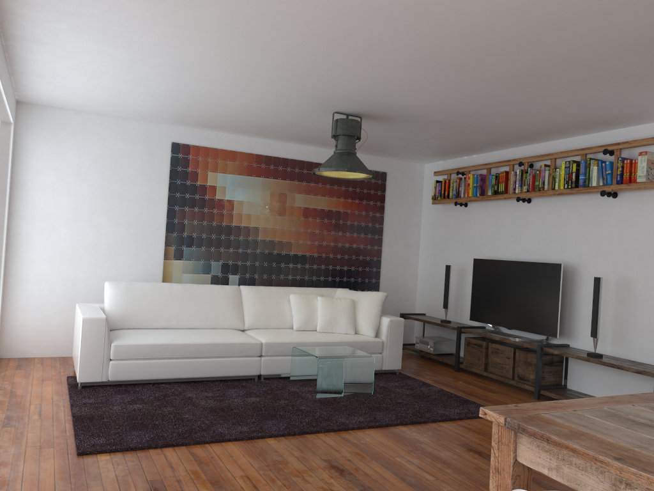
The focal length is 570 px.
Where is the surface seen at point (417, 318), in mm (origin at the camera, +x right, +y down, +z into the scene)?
(1126, 903, 7057)

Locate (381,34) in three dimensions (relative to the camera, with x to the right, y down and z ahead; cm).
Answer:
(31, -121, 325)

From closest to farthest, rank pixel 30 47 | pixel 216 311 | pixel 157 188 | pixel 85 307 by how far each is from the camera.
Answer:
pixel 30 47 → pixel 85 307 → pixel 216 311 → pixel 157 188

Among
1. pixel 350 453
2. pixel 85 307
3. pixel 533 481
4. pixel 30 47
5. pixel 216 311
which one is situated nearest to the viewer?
pixel 533 481

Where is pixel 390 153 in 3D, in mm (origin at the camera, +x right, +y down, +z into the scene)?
(793, -1143, 7063)

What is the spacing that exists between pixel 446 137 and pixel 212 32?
3184 mm

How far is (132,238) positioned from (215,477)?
3.59m

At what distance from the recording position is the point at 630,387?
15.8 feet

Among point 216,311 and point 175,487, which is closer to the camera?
point 175,487

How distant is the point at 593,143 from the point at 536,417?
4145 mm

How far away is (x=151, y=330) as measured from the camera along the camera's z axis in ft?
17.1

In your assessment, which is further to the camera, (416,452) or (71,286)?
(71,286)

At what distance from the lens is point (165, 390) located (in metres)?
4.66

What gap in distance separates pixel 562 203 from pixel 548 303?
3.28 feet

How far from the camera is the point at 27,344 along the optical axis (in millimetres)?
5615

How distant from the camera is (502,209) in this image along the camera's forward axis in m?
6.32

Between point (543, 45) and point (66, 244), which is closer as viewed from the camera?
point (543, 45)

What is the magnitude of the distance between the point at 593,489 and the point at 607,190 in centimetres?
393

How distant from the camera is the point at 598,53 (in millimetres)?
3324

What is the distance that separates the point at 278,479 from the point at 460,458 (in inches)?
48.1

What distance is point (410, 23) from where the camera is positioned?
3.07 metres

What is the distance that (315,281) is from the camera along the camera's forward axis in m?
6.98

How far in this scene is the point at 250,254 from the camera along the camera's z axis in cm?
661
